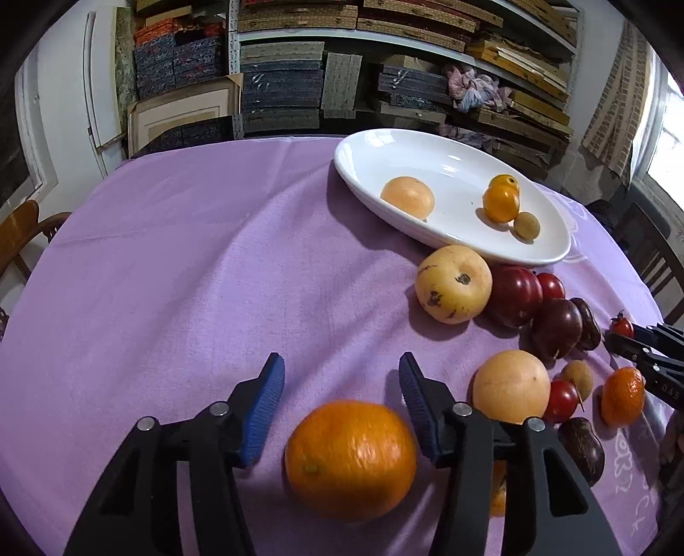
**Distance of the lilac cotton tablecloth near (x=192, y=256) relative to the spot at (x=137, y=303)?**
0.056 m

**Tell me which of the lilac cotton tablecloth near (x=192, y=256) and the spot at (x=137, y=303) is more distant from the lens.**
the lilac cotton tablecloth near (x=192, y=256)

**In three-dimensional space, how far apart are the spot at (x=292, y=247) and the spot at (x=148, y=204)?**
0.196 m

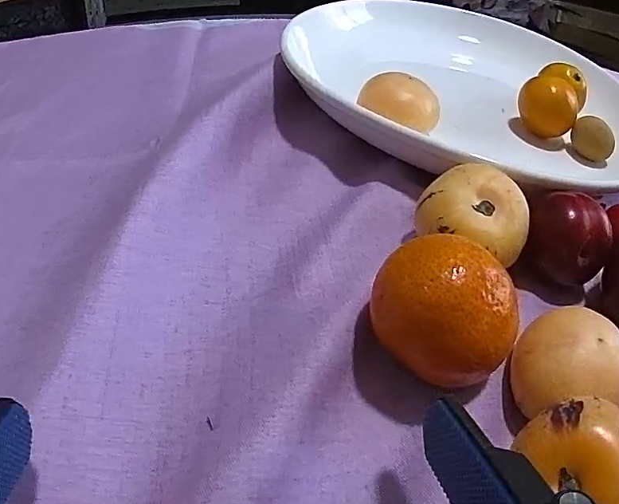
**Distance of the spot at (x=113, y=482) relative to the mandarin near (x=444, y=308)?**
0.107 m

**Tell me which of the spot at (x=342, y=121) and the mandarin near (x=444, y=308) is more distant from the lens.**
the spot at (x=342, y=121)

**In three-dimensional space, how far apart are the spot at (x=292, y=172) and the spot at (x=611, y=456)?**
0.183 m

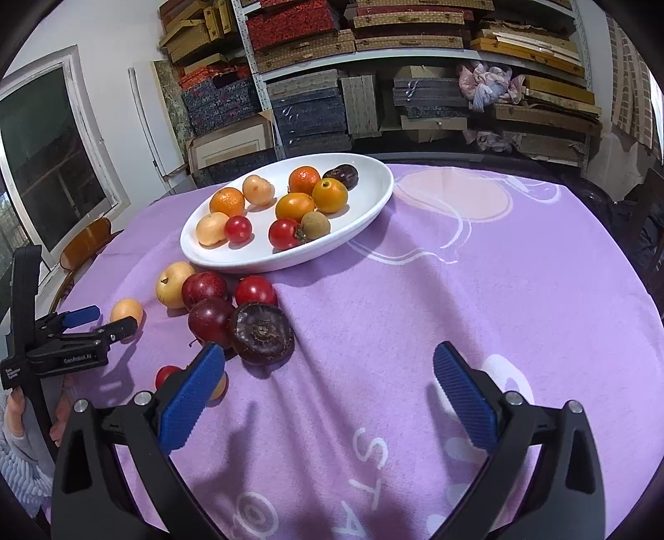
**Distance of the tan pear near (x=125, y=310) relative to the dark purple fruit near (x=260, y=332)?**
0.176 m

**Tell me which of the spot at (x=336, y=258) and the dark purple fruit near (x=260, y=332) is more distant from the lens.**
the spot at (x=336, y=258)

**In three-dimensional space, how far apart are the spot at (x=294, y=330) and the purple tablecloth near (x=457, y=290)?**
0.118 m

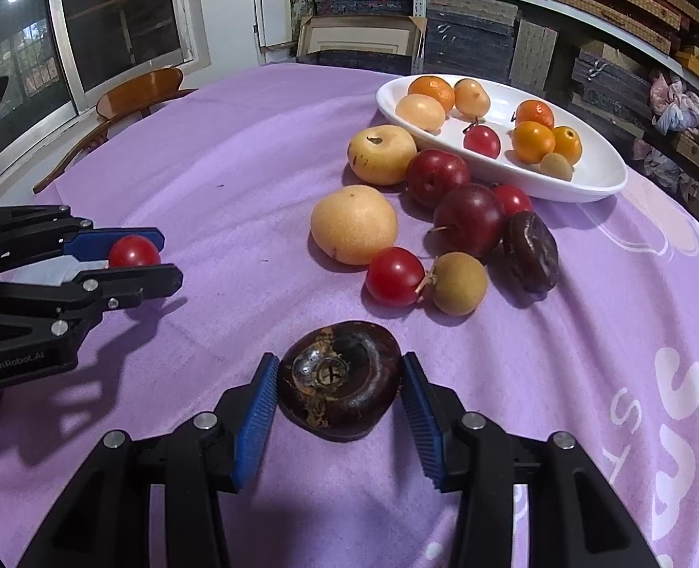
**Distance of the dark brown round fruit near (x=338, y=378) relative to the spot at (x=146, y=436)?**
0.094 m

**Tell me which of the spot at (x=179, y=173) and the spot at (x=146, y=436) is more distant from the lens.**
the spot at (x=179, y=173)

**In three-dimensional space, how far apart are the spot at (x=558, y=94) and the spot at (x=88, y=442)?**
1.640 m

